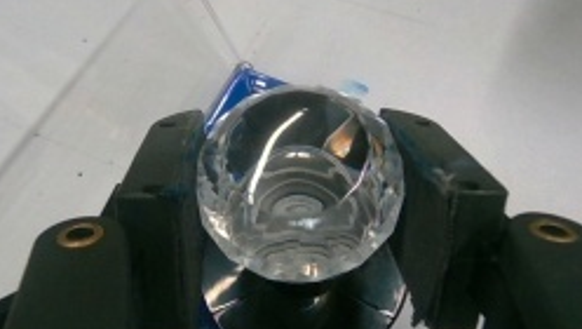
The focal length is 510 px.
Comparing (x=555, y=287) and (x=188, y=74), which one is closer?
(x=555, y=287)

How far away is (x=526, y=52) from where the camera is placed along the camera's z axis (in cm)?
22.8

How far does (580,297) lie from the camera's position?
0.211 feet

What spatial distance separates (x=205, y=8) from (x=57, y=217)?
0.392 feet

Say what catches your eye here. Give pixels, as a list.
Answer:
- clear faceted knob (301,196)

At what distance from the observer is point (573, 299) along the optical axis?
0.064 meters

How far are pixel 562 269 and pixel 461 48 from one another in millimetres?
177

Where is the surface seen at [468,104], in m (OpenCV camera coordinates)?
(0.073, -0.024, 0.215)

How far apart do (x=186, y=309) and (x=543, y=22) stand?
218mm

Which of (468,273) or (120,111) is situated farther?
(120,111)

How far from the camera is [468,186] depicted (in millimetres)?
80

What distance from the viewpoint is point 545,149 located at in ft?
0.668

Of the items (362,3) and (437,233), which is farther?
(362,3)

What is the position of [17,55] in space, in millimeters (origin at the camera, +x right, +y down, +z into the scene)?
(-128, -51, 234)

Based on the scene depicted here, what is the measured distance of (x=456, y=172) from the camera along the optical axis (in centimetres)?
8.4

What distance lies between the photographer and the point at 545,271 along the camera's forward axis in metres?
0.069

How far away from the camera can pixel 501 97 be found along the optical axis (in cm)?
21.6

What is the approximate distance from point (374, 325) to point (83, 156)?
14.8 cm
